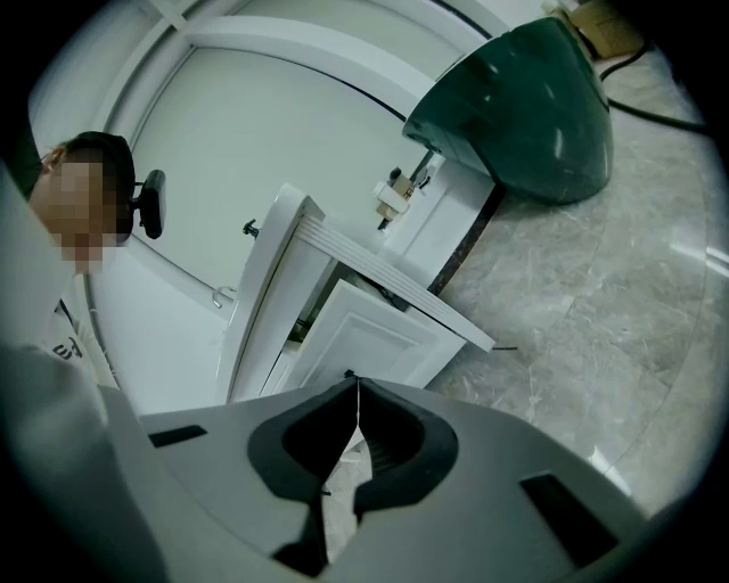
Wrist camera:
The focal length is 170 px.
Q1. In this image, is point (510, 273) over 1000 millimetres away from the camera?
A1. no

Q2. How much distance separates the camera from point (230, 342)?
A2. 338 millimetres or so.

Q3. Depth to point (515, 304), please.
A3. About 519 millimetres.

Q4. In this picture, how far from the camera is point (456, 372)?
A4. It's roughly 611 millimetres from the lens.

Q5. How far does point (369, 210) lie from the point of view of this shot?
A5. It's 925 millimetres away.

